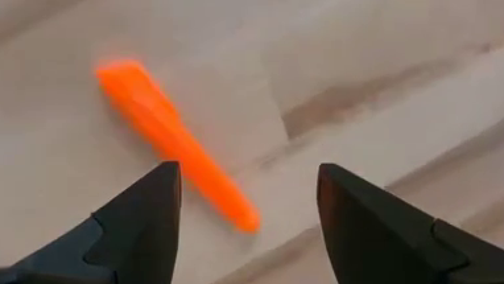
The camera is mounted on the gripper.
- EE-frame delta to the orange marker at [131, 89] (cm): left by 4.0, up by 1.2 and forward by 4.3
